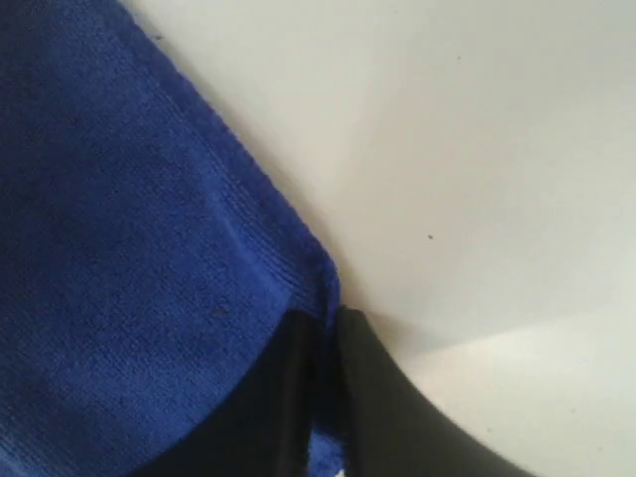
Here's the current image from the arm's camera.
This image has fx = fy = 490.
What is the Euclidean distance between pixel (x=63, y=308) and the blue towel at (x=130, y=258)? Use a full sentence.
In the real scene, pixel (x=63, y=308) and the blue towel at (x=130, y=258) are separated by 2.1 cm, point to point.

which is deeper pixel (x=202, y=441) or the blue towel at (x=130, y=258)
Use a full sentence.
Given pixel (x=202, y=441) and the blue towel at (x=130, y=258), the farther one from the lens is the blue towel at (x=130, y=258).

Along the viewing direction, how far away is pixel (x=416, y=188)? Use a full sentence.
Seen from the camera, pixel (x=416, y=188) lies at a depth of 11.0 cm.

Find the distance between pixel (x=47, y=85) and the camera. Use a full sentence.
Looking through the camera, pixel (x=47, y=85) is about 11.6 cm away.

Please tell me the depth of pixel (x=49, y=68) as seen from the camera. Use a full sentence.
Looking through the camera, pixel (x=49, y=68) is about 11.5 cm away.

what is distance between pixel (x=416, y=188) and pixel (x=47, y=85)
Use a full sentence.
The estimated distance from pixel (x=47, y=85) to pixel (x=416, y=188) is 8.9 cm.

